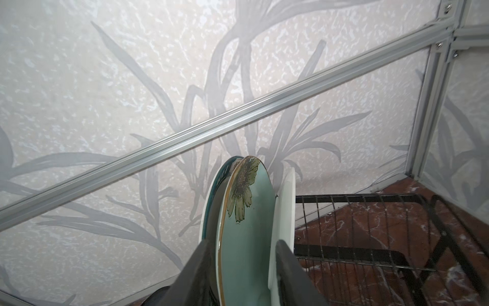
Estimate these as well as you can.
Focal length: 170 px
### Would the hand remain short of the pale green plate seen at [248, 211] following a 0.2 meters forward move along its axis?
no

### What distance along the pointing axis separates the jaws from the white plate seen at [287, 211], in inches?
2.4 inches

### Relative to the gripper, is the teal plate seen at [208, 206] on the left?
yes

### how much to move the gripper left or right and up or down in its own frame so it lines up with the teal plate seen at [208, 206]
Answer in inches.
left 1.3 inches, down 1.1 inches

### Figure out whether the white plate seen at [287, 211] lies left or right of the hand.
right

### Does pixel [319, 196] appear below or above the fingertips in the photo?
above

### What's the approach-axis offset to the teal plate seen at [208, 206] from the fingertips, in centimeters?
6.3 centimeters

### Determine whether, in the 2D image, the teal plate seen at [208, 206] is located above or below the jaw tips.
above

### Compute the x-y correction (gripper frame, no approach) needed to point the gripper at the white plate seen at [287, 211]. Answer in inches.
right 1.7 inches, down 1.3 inches

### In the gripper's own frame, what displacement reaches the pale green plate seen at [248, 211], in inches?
right 0.3 inches, down 3.4 inches, forward 4.5 inches

